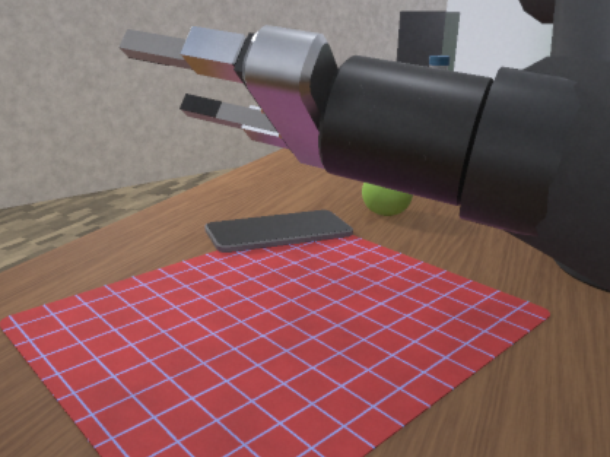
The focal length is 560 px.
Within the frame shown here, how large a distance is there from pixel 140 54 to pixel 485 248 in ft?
1.37

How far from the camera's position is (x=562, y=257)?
266 millimetres

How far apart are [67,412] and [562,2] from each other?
1.328 ft

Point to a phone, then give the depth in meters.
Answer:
(276, 231), 0.601 meters

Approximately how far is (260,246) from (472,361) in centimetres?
25.1

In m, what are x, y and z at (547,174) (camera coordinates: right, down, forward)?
(0.106, -0.024, 0.247)

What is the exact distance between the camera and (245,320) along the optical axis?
443 mm

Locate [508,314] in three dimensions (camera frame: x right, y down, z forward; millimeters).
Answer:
(166, 70, 464)

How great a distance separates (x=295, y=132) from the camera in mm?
317

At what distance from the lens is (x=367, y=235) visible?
0.62m

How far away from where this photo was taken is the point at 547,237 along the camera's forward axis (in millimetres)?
263

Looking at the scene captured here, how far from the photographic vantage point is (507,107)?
253mm

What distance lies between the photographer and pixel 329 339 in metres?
0.42

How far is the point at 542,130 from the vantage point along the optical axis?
24.6cm
